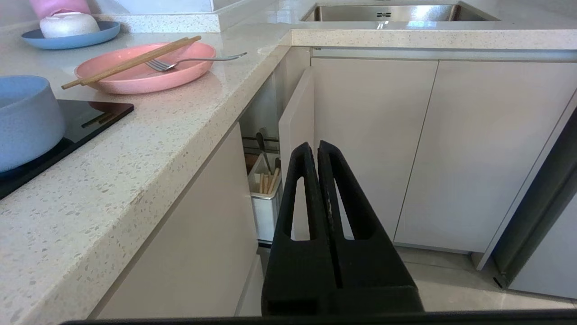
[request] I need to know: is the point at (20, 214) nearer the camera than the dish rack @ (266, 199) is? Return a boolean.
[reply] true
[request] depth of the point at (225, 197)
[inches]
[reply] 18.6
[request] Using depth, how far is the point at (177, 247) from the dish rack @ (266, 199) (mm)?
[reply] 309
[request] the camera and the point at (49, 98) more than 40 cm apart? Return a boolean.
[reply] false
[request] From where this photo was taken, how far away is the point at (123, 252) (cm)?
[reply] 21.6
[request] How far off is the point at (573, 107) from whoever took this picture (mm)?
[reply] 707
